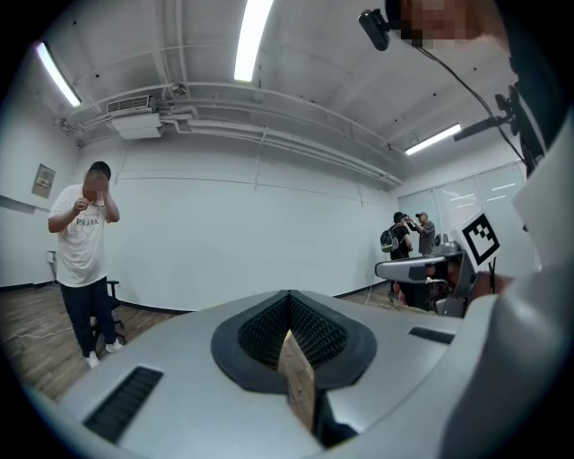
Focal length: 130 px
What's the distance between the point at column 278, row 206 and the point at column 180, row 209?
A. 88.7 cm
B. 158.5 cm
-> B
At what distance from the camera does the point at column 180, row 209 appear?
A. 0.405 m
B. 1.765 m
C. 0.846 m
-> B
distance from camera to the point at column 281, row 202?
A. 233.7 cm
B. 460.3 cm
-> A
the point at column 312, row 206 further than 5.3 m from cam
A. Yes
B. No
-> B
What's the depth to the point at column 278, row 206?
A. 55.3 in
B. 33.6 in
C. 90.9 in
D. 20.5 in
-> C
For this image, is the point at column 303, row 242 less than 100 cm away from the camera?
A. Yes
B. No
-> B
